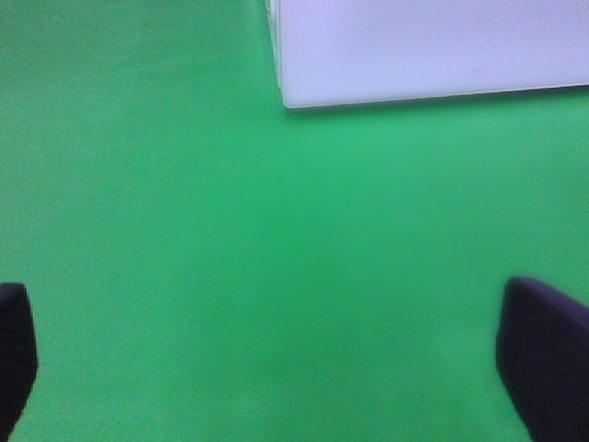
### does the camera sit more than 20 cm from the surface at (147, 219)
yes

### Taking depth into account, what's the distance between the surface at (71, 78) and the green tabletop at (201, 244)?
15.2 cm

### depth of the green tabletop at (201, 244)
34.6 cm

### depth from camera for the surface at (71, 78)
42.3 cm

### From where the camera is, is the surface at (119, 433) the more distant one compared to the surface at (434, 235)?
no

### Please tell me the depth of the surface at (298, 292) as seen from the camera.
33.1 cm

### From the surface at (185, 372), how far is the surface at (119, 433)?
3.5 cm

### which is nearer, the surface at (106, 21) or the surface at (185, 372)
the surface at (185, 372)

